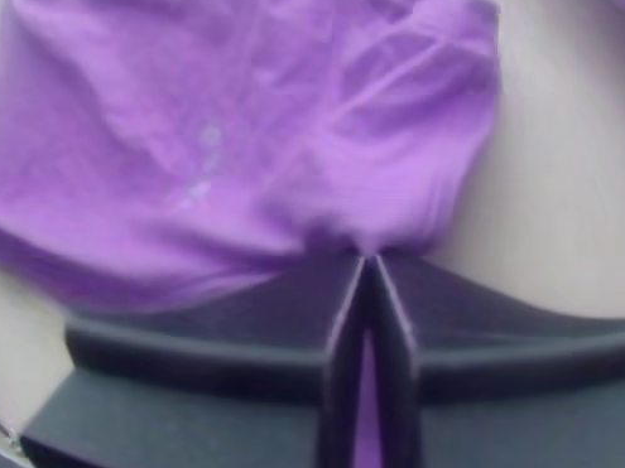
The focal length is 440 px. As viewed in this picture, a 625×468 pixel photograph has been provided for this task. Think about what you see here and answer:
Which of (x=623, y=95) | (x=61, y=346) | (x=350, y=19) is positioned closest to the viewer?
(x=623, y=95)

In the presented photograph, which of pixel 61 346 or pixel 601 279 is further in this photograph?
pixel 61 346

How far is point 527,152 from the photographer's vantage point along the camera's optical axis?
6.80 inches

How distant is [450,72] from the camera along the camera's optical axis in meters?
0.149

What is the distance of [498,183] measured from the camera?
0.179 metres

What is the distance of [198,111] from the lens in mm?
247

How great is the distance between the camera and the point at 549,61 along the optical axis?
16.6 cm

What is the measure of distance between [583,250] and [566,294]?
2.1 centimetres

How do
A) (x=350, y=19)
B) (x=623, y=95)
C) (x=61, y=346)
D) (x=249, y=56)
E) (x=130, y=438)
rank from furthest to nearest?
(x=61, y=346) > (x=249, y=56) > (x=350, y=19) > (x=623, y=95) > (x=130, y=438)

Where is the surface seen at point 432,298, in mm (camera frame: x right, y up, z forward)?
(18, -10, 64)

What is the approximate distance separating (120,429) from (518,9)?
22.0 cm

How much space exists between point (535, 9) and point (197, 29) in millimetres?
204

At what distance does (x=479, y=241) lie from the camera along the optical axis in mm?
183

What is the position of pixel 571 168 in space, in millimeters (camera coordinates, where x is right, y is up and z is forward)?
(112, 25, 163)

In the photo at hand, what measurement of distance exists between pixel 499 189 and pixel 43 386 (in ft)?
1.426

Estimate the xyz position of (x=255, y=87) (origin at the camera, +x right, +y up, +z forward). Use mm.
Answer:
(-32, 78, 225)

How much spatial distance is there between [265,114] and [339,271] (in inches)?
6.18

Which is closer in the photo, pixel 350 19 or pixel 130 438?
pixel 130 438

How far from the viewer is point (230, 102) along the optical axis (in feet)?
0.768

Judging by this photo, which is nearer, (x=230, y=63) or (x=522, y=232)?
(x=522, y=232)

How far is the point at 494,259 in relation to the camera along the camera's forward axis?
0.180 m

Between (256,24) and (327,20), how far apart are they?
4.6 cm

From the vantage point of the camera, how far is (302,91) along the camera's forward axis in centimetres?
21.0
